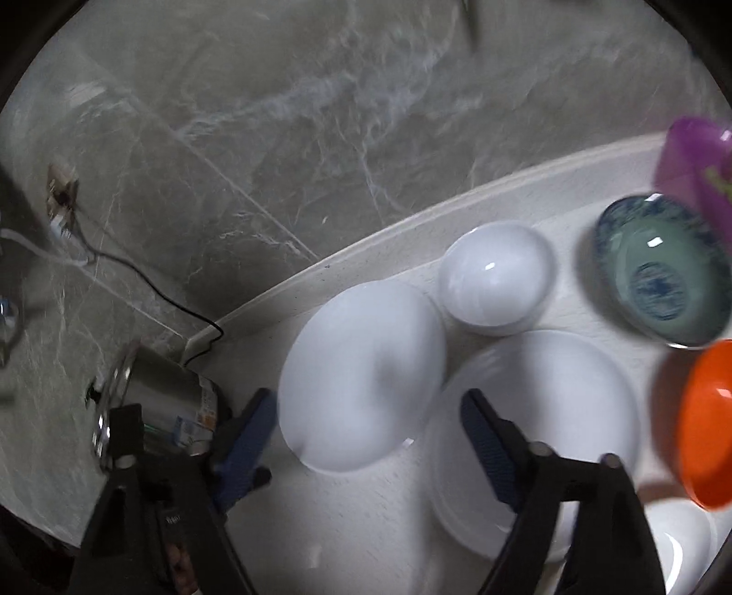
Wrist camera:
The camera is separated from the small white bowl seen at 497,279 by 25.7 centimetres.
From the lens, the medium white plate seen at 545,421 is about 17.5 centimetres away.
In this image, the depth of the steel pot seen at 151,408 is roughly 30.1 centimetres.
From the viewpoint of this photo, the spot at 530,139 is 20.8 centimetres away.
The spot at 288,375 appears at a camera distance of 36.4 centimetres.
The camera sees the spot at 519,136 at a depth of 20.8 centimetres.
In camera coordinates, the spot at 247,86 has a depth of 18.2 centimetres.
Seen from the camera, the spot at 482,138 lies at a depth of 21.9 centimetres.
